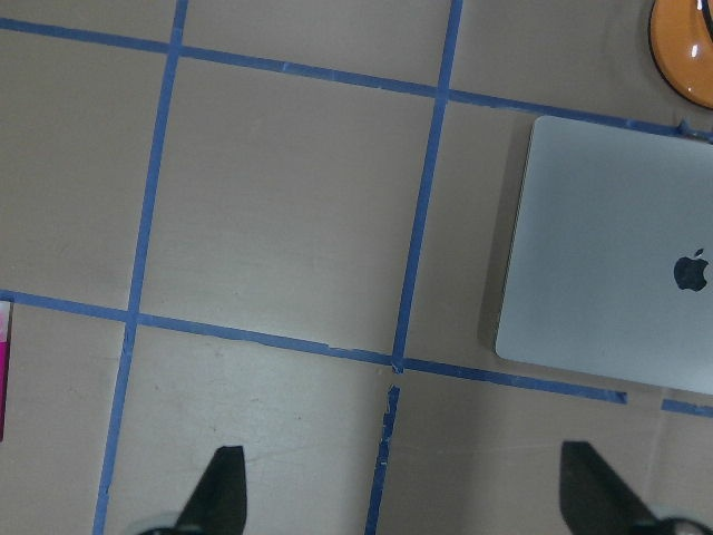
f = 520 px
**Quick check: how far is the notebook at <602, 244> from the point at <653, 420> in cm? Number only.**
16.5

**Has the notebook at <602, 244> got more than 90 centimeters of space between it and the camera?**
No

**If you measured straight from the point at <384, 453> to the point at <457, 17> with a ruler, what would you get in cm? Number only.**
39.4

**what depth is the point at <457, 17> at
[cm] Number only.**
45.9

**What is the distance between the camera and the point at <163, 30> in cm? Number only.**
46.1

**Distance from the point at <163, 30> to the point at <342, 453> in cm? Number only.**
41.1

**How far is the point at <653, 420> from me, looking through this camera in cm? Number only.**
46.1

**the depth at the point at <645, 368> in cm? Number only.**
45.1

